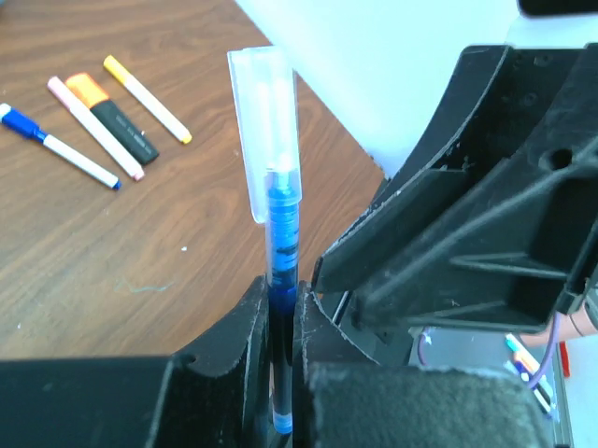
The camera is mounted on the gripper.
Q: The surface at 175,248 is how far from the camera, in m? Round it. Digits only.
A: 0.36
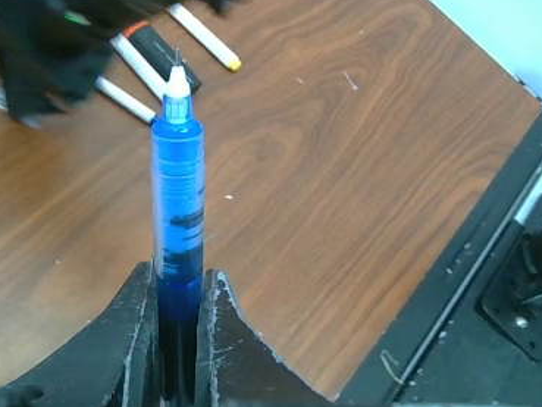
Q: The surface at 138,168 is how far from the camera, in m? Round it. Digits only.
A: 0.44
